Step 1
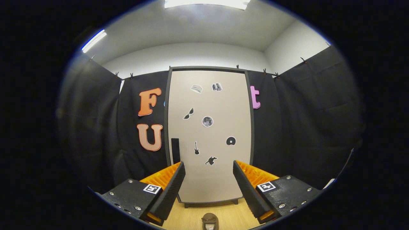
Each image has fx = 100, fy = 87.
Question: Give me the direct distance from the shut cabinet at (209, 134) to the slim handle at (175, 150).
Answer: 14.9 centimetres.

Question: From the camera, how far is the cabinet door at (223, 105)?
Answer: 41.7 centimetres.

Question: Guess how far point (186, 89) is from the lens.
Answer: 41.3 centimetres.

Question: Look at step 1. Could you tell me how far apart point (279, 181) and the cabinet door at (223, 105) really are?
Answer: 37.6 centimetres.

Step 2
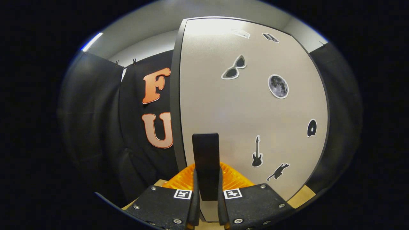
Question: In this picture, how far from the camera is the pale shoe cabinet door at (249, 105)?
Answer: 14.4 centimetres.

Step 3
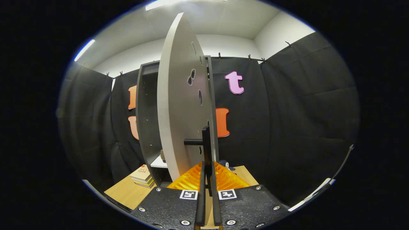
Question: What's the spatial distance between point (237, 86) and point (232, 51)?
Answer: 70.8 centimetres.

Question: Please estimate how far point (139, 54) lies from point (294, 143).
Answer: 224.0 centimetres.

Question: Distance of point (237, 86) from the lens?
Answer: 93.9 centimetres.

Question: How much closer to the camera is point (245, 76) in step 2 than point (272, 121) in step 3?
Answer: 75.0 centimetres.

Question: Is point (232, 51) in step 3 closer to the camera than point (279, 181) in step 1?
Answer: No.

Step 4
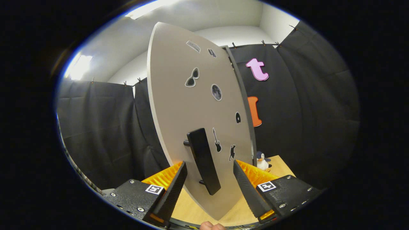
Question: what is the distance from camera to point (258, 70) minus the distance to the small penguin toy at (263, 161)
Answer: 18.2 centimetres.

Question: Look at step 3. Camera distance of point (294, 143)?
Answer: 62.7 centimetres.

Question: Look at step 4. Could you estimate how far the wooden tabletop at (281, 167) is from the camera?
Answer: 54.4 centimetres.

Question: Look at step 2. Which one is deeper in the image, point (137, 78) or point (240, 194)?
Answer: Point (137, 78).

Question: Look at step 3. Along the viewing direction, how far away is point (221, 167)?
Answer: 11.4 centimetres.

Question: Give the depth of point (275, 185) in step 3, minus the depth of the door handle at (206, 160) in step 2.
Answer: 57.6 centimetres.

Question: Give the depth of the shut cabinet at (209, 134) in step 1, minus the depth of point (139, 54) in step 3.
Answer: -61.2 centimetres.

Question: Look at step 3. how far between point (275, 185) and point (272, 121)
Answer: 80.6 centimetres.

